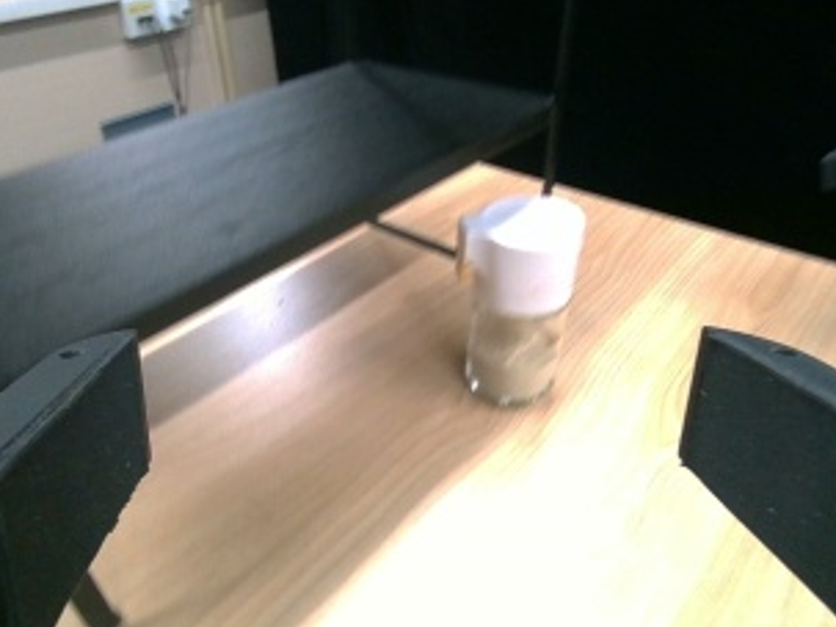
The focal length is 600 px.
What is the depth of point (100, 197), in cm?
37.3
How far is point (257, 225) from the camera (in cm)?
33.1
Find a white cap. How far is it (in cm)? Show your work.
Pixel: (520, 238)
Edges: (459, 255), (578, 255)
Apparent size = 578 − 459 = 119 px
True size ≈ 7.7 cm
Depth = focal length × true size / apparent size = 600 × 7.7 / 119 = 38.8 cm
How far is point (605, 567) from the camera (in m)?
0.37
